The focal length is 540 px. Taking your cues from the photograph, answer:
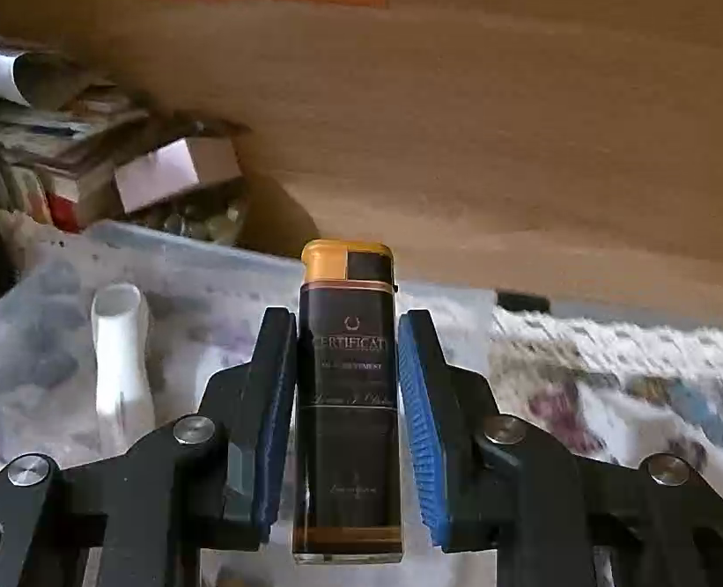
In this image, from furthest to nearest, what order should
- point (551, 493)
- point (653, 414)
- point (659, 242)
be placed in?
1. point (659, 242)
2. point (653, 414)
3. point (551, 493)

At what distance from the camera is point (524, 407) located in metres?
0.312

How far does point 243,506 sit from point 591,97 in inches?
13.54

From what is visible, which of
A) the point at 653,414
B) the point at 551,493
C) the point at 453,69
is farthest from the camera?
the point at 453,69

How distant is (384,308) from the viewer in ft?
0.391

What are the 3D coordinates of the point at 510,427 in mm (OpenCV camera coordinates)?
(24, 22, 84)

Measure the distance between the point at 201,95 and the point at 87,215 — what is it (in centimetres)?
13.1

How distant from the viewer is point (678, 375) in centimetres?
32.0

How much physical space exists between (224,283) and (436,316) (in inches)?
5.85

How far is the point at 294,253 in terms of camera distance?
0.459 meters

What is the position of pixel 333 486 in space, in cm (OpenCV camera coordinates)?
(-0.5, 3.8, 10.1)

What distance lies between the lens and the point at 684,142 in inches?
12.75

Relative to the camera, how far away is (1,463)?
0.254m

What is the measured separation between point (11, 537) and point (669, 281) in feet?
1.452

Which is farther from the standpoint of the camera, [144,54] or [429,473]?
[144,54]

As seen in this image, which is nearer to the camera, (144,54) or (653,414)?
(653,414)

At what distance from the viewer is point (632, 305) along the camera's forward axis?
0.409 m

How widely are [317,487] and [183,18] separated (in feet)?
1.249

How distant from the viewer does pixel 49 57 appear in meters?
0.344

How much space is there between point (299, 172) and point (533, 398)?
0.795 ft

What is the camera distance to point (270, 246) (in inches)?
18.21

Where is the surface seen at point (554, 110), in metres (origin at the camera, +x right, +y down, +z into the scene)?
(0.133, -0.120, 0.339)

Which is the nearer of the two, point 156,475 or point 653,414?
point 156,475
